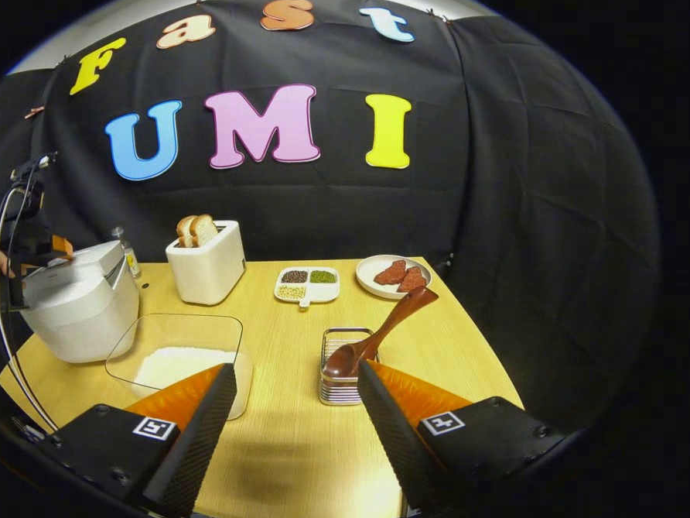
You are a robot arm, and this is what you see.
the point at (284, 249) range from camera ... 34 in.
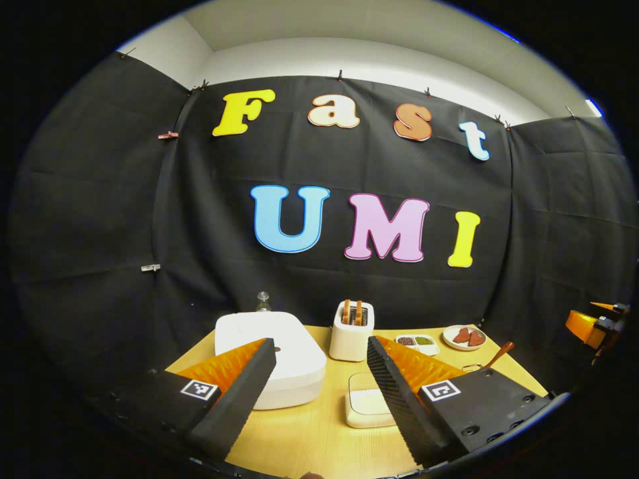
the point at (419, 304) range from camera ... 33 in.
